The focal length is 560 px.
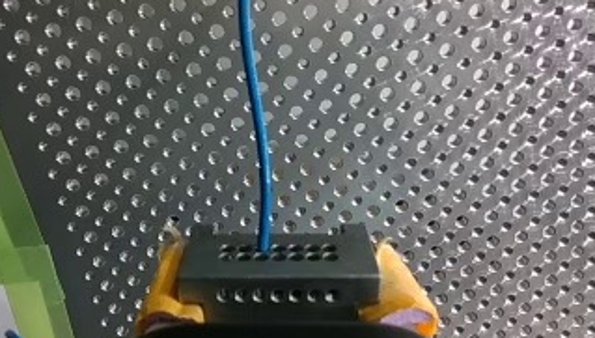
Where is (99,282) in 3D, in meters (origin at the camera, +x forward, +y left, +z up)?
(0.404, 0.145, -0.083)

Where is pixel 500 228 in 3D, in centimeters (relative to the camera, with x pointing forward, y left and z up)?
(40.7, -14.4, -4.3)

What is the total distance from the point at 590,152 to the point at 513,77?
0.078m

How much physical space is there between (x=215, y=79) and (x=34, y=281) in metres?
0.200

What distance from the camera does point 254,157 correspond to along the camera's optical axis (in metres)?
0.381

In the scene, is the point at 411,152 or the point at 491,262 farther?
the point at 491,262

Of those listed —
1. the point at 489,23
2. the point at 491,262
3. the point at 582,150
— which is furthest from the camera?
the point at 491,262

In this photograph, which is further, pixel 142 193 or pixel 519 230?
pixel 519 230

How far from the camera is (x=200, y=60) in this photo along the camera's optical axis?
35.8cm

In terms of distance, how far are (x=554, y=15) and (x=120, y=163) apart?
0.295 metres

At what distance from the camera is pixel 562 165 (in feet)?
1.300

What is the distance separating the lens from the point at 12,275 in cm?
39.8

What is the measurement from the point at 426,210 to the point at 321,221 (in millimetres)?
74

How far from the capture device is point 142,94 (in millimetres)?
362

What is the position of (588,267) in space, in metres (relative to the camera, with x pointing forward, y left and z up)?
(0.422, -0.212, -0.073)

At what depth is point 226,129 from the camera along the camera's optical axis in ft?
1.224

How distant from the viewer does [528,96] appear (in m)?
0.378

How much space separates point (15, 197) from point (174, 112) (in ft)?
0.416

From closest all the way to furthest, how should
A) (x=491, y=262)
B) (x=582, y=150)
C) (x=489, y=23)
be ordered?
(x=489, y=23) < (x=582, y=150) < (x=491, y=262)

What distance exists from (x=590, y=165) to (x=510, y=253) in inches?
3.18

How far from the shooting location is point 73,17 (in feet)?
1.133

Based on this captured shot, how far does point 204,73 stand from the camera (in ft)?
1.183

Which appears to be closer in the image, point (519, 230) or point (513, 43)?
point (513, 43)
